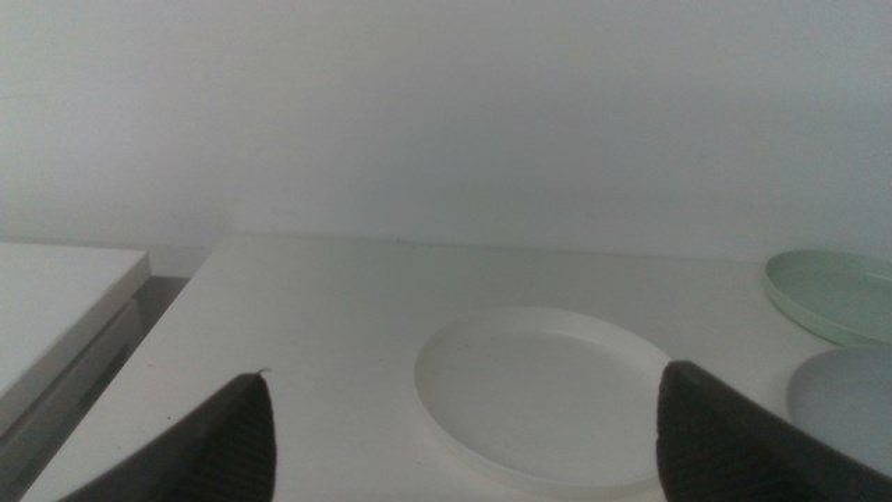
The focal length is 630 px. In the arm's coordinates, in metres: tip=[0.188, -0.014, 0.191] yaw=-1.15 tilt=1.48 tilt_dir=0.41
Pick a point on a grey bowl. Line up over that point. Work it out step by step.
Grey bowl: at (850, 398)
Where the gripper would land: below the image
Offset right in the image ≈ 0.308 m
Offset up in the image ≈ 0.265 m
Image right, in the arm's axes = (cos(yaw), sin(yaw)) = (cos(-1.15), sin(-1.15)) = (0.408, -0.913)
Image up, in the arm's axes = (-sin(yaw), cos(yaw)) = (0.913, 0.408)
Move = offset right · image right + offset up · image up = 0.308 · (0.408, -0.913) + 0.265 · (0.913, 0.408) = (0.368, -0.173) m
Goal = tip + move = (0.188, -0.014) + (0.368, -0.173) = (0.556, -0.187) m
Length of the move = √(0.368² + (-0.173)²) = 0.407 m
Lined up already (within 0.02 m)? 0.407 ≥ 0.02, so no
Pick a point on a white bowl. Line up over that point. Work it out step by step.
White bowl: at (542, 391)
Where the gripper would land: below the image
Offset right in the image ≈ 0.085 m
Offset up in the image ≈ 0.258 m
Image right, in the arm's axes = (cos(yaw), sin(yaw)) = (cos(-1.15), sin(-1.15)) = (0.408, -0.913)
Image up, in the arm's axes = (-sin(yaw), cos(yaw)) = (0.913, 0.408)
Move = offset right · image right + offset up · image up = 0.085 · (0.408, -0.913) + 0.258 · (0.913, 0.408) = (0.270, 0.028) m
Goal = tip + move = (0.188, -0.014) + (0.270, 0.028) = (0.458, 0.014) m
Length of the move = √(0.270² + 0.028²) = 0.271 m
Lined up already (within 0.02 m)? 0.271 ≥ 0.02, so no
